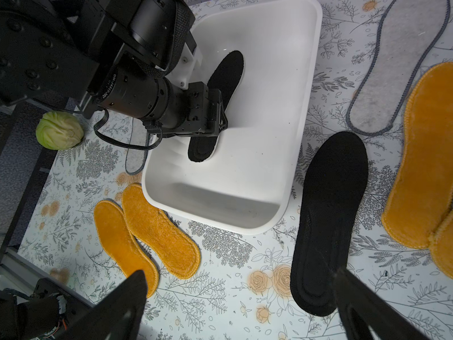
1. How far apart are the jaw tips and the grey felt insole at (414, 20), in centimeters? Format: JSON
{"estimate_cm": 42.9}
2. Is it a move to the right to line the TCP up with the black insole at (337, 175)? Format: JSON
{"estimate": true}
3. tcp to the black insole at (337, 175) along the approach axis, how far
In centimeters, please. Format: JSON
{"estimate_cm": 18.3}
